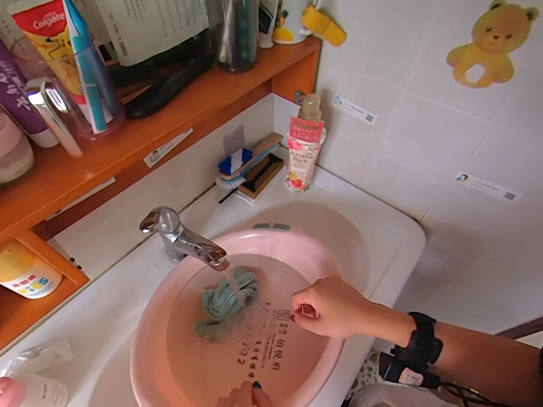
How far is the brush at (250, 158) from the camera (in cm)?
74.2
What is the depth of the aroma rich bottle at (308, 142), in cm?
64.6
